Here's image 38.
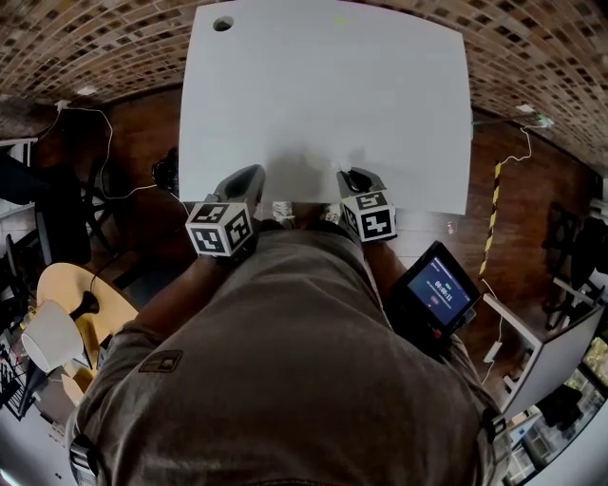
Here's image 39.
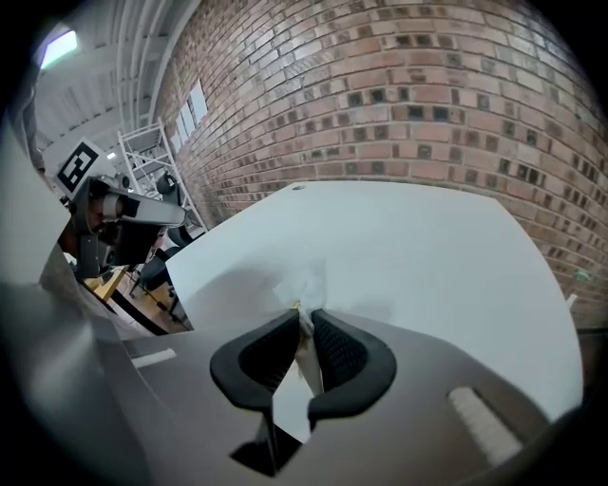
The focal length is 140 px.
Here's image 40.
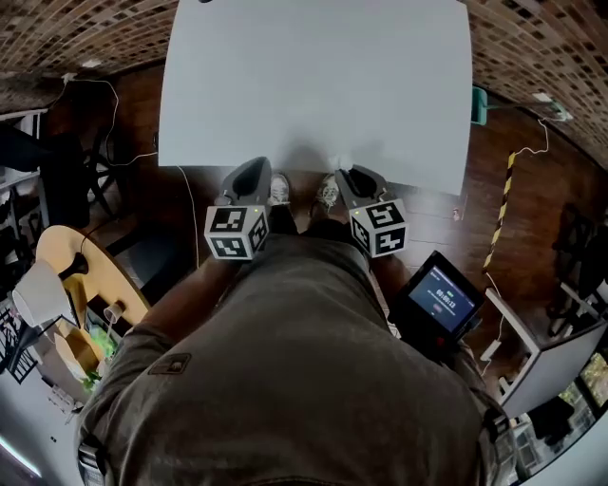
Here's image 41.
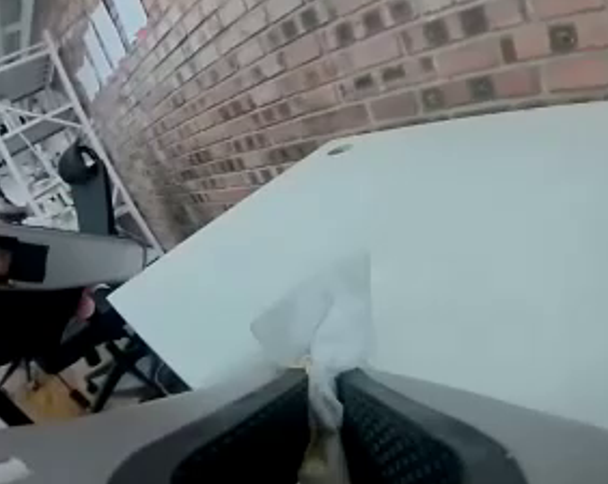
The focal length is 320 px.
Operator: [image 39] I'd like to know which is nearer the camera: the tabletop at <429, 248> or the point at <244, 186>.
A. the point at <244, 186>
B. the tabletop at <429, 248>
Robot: B
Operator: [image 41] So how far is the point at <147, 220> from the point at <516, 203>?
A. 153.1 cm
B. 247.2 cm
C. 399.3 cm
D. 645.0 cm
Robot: B
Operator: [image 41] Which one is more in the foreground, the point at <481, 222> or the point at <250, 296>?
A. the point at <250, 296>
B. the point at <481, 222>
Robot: B
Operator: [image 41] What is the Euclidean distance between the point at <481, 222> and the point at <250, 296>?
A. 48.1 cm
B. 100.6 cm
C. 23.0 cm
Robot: C
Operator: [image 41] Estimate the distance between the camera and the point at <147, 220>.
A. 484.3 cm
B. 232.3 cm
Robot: B
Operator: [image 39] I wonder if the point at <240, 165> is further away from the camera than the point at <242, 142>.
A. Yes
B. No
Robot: A
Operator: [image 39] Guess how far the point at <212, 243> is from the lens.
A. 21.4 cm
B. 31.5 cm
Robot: B
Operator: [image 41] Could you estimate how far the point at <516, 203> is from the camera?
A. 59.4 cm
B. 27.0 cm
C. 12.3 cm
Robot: B
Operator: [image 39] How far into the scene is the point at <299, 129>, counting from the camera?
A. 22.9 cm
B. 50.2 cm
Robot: B
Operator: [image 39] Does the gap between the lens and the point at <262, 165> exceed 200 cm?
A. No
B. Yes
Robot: A
